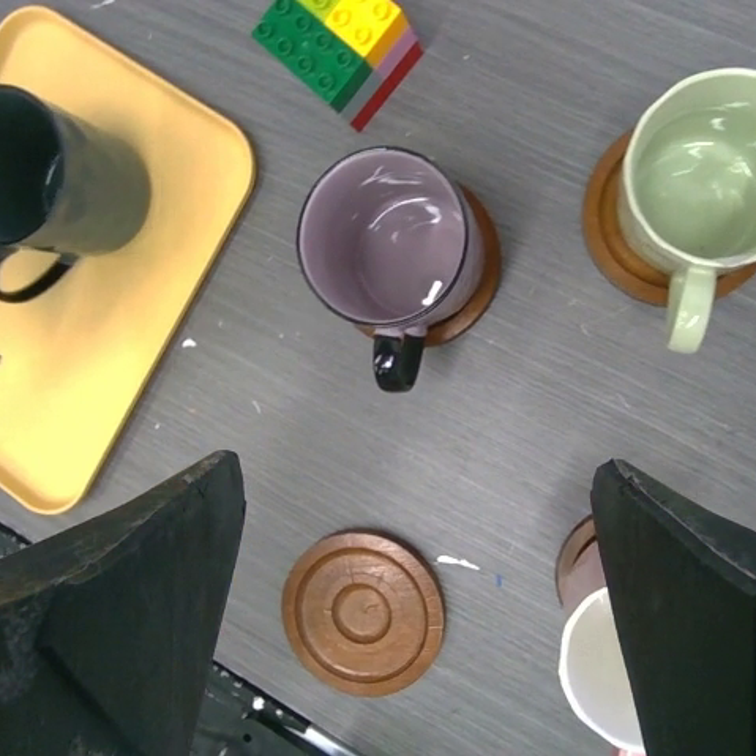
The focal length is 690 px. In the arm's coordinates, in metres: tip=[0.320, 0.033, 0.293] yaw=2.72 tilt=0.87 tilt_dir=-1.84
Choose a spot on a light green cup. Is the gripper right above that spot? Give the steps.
Light green cup: pixel (725, 177)
Where the gripper would land: (502, 407)
Error right in the image ~ 0.125 m
Error up in the image ~ 0.131 m
Image right, in the arm's axes = (cos(yaw), sin(yaw)) = (cos(2.72), sin(2.72)) = (-0.912, 0.409)
Image up, in the arm's axes = (-sin(yaw), cos(yaw)) = (-0.409, -0.912)
Move = error right * image right + error up * image up = 0.125 * (-0.912, 0.409) + 0.131 * (-0.409, -0.912) = (-0.168, -0.068) m
Target = tip + move = (0.320, 0.033) + (-0.168, -0.068) = (0.152, -0.035) m
Distance to move = sqrt((-0.168)**2 + (-0.068)**2) = 0.181 m
Lined up (within 0.02 m)? 0.181 >= 0.02, so no
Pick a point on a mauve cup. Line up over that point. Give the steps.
Mauve cup: pixel (390, 232)
Where the gripper would land: (502, 407)
Error right in the image ~ -0.068 m
Error up in the image ~ 0.108 m
Image right, in the arm's axes = (cos(yaw), sin(yaw)) = (cos(2.72), sin(2.72)) = (-0.912, 0.409)
Image up, in the arm's axes = (-sin(yaw), cos(yaw)) = (-0.409, -0.912)
Move = error right * image right + error up * image up = -0.068 * (-0.912, 0.409) + 0.108 * (-0.409, -0.912) = (0.018, -0.126) m
Target = tip + move = (0.320, 0.033) + (0.018, -0.126) = (0.338, -0.093) m
Distance to move = sqrt(0.018**2 + (-0.126)**2) = 0.127 m
Lined up to begin with (within 0.02 m)? 0.127 >= 0.02, so no
